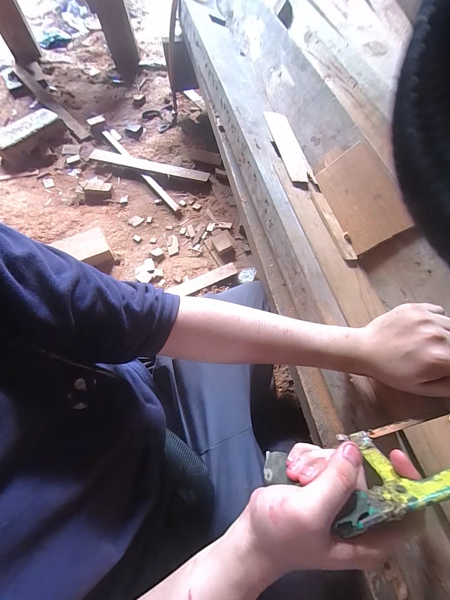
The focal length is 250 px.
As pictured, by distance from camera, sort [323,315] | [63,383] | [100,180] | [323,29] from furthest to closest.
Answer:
[100,180] > [323,29] > [323,315] > [63,383]

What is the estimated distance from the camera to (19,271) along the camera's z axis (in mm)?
213

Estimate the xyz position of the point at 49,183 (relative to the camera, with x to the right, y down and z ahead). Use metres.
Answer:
(-0.716, -0.475, 1.028)

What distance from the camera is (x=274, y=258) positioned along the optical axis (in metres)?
0.494

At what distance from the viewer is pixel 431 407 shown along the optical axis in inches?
11.06

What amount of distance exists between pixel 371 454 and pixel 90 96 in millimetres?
1838

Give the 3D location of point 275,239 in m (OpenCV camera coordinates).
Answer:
(0.096, -0.113, 0.474)

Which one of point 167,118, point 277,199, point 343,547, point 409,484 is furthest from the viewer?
point 167,118

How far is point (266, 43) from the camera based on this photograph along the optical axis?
655 mm

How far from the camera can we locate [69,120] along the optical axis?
1.149m

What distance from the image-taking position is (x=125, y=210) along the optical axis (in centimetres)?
94.8

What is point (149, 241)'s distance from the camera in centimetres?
89.6

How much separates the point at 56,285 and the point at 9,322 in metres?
0.046

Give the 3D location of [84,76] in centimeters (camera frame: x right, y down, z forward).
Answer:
(-77.6, -123.4, 139.1)

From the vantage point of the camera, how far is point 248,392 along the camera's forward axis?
478 mm

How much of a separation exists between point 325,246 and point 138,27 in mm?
2425

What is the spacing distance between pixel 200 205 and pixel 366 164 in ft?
1.959

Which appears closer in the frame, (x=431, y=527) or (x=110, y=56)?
(x=431, y=527)

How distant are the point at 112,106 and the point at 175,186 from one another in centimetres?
72.5

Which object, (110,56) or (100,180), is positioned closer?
(100,180)

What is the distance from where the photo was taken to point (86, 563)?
22.4cm

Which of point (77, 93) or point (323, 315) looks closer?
point (323, 315)

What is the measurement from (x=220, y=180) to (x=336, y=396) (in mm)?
865
